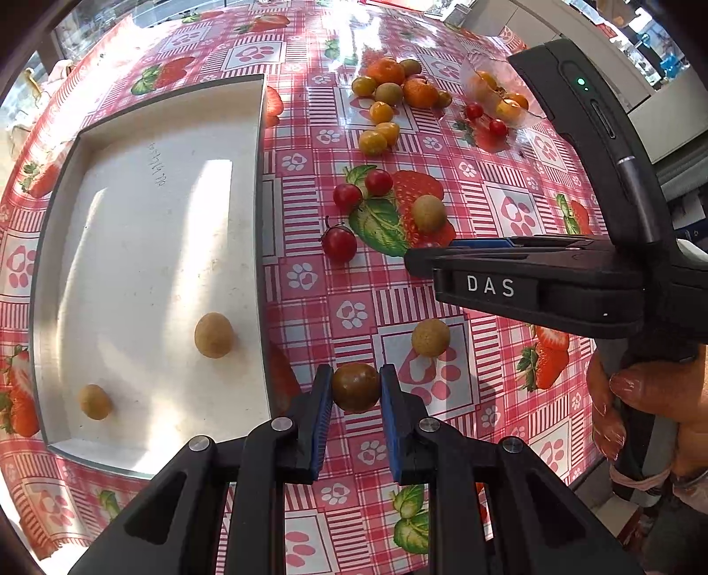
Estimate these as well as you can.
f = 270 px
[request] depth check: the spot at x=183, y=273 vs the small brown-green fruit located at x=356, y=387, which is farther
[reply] That's the spot at x=183, y=273.
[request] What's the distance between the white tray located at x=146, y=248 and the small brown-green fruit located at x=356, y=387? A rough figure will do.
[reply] 17 cm or so.
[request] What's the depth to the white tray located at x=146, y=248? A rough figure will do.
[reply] Its depth is about 15 cm.
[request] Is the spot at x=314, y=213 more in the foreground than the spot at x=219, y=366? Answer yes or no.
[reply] no
